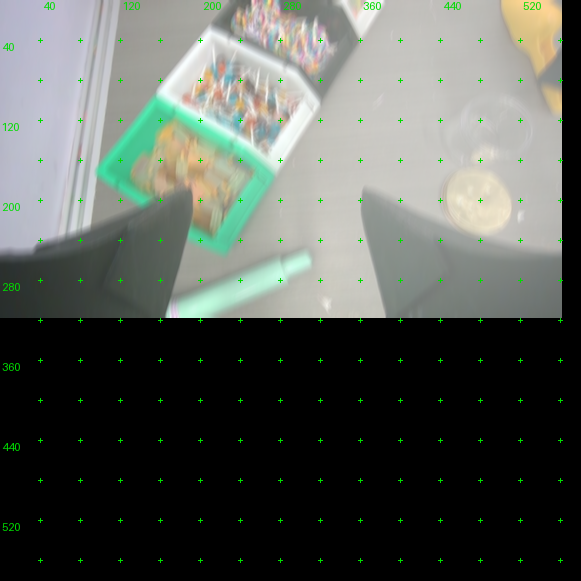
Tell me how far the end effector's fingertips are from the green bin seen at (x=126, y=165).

293 millimeters

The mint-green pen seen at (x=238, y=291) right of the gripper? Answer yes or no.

No

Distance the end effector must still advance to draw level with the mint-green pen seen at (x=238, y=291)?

16 millimeters

